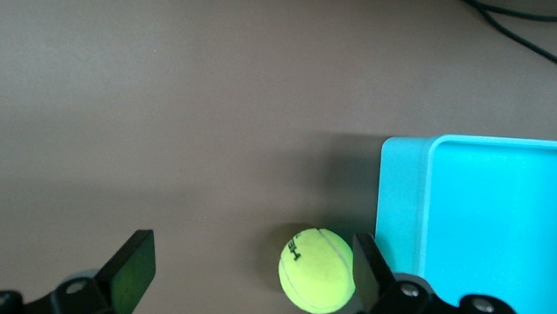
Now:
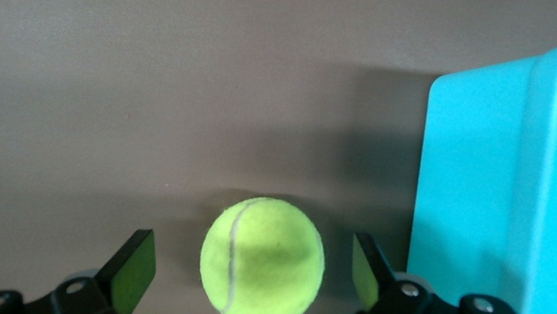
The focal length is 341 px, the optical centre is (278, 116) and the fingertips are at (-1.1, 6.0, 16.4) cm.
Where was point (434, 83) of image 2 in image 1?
[384, 144]
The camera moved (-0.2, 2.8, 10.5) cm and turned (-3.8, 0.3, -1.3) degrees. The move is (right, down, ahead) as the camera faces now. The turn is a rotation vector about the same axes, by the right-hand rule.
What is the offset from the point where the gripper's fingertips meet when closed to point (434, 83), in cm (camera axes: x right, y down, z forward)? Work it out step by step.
In image 1: (384, 144)
Lens distortion: small
With the camera's turn undone = (384, 144) rotated by (3.8, -0.3, 1.3) degrees = (381, 124)
Shift in x = 381 - 434 = -53 px
Pixels from centre = 381 - 278 = 103 px
Depth = (focal length * move right - pixels from centre * move ahead) / shift = (341 * (-0.2) - 103 * 10.5) / (-53) = (-68.2 - 1081.5) / (-53) = -1149.7 / (-53) = 21.7 cm
Right of the camera = (x - centre x) * depth / focal length = (434 - 278) * 21.7 / 341 = 9.9 cm
Down from the camera = (y - centre y) * depth / focal length = (83 - 116) * 21.7 / 341 = -2.1 cm
From the fingertips = (right, down, depth) - fingertips = (9.9, -2.1, 21.7) - (-1.1, 6.0, 16.4) = (11.0, -8.1, 5.3) cm
Between the fingers? no
